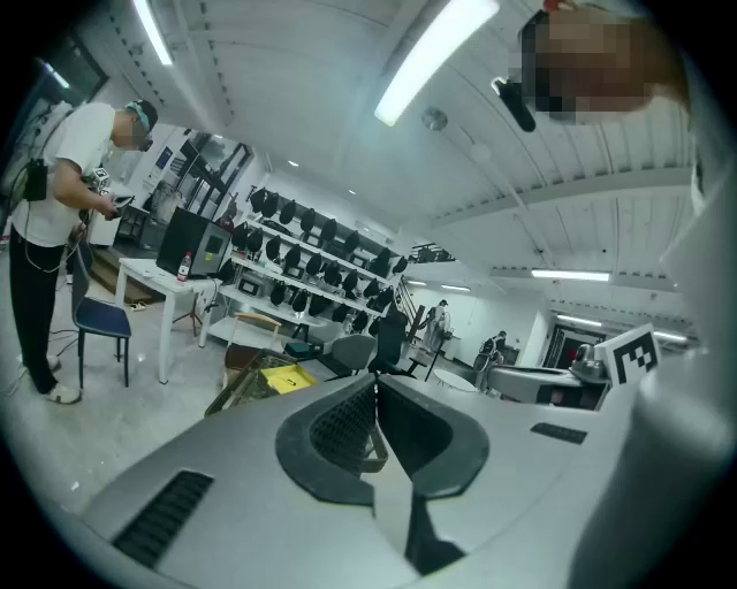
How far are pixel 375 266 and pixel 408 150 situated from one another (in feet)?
4.743

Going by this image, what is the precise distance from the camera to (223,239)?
118.5 cm

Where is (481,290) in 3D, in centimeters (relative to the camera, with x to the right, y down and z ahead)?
(333.0, -2.9, 475.9)

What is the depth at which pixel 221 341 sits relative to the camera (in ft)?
5.388

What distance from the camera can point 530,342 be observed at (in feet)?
10.570

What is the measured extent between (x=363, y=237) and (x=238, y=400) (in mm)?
1921

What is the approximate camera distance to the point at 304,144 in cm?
197.7

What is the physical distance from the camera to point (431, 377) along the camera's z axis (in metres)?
2.990

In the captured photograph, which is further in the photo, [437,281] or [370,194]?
[437,281]

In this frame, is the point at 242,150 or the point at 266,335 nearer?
the point at 266,335

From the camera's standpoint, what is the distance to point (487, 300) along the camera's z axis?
4487 millimetres

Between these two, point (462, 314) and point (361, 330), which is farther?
point (462, 314)

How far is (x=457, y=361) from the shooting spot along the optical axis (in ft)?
15.259

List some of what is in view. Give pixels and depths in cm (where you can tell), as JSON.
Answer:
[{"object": "yellow box", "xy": [285, 379], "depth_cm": 69.6}, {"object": "white shirt", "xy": [58, 220]}, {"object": "mesh table", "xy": [235, 389]}]

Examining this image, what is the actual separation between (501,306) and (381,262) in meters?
4.007

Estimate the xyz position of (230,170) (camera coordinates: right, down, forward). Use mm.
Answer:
(-5033, -4327, 4444)

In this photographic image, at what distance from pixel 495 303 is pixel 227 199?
30.867 ft

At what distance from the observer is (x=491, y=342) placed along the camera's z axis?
3.366 meters
